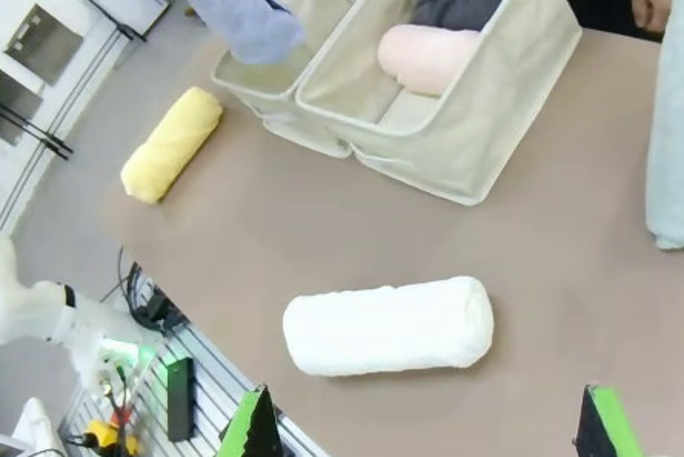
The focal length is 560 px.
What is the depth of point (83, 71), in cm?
362.2
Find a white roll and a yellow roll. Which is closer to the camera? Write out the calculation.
White roll: pixel (423, 325), depth ≈ 51.1 cm
Yellow roll: pixel (157, 163), depth ≈ 88.5 cm
Compare the depths: 51.1 < 88.5
Answer: white roll
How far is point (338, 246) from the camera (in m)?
0.699
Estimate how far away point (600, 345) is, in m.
0.499
